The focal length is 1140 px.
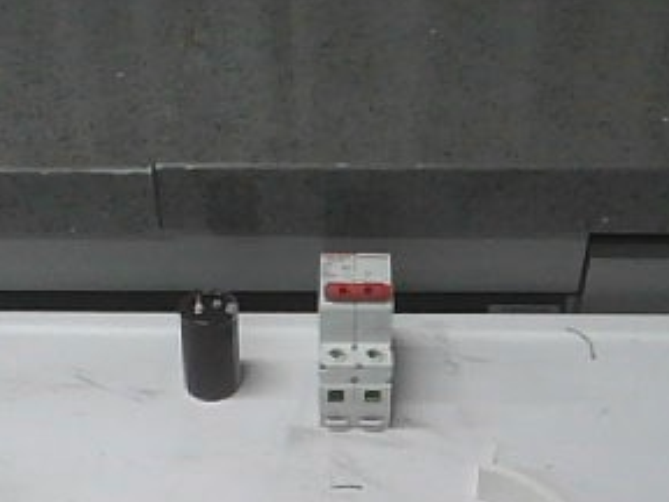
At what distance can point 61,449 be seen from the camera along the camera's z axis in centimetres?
54.9

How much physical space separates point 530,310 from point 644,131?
11.1 centimetres

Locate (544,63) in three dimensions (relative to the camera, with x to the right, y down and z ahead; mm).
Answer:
(118, -105, 677)

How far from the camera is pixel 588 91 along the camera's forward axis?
0.648 m

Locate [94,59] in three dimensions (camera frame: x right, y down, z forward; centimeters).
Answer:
(-14.6, -11.6, 69.5)

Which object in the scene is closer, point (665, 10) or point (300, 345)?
point (300, 345)

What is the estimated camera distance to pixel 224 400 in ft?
1.902

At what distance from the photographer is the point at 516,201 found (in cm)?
59.2

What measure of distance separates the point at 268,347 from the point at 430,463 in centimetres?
11.9

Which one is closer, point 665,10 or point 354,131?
point 354,131

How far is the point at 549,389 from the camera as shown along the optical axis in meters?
0.589

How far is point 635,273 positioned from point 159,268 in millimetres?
258

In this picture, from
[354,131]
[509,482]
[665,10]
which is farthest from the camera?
[665,10]

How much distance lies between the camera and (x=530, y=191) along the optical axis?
58.9cm

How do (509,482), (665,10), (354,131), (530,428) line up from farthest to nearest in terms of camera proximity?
(665,10), (354,131), (530,428), (509,482)

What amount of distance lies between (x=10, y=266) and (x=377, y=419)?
0.747 feet

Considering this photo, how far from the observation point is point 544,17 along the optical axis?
73.4 centimetres

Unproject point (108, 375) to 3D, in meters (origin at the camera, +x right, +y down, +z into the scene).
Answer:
(-0.120, 0.066, 0.596)

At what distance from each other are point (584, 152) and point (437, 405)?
146mm

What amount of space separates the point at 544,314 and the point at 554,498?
158mm

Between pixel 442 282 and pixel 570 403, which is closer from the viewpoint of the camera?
pixel 570 403

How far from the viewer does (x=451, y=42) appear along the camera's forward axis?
2.308 feet

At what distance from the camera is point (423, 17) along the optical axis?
73.8cm
